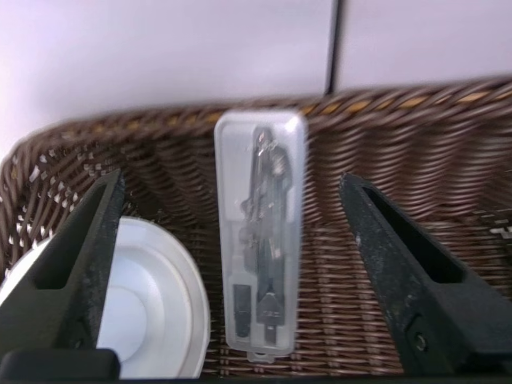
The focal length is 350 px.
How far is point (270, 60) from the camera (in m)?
0.14
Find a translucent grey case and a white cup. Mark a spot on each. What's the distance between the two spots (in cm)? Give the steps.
Translucent grey case: pixel (261, 235), depth ≈ 14.7 cm
White cup: pixel (165, 298), depth ≈ 18.7 cm
Gap in the image plane ≈ 6.0 cm
Depth gap = 18.7 - 14.7 = 4.0 cm
Straight-line distance = sqrt(gap in the image plane^2 + depth gap^2) = sqrt(6.0^2 + 4.0^2) = 7.2 cm
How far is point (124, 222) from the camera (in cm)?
17.7
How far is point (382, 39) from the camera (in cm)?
12.3
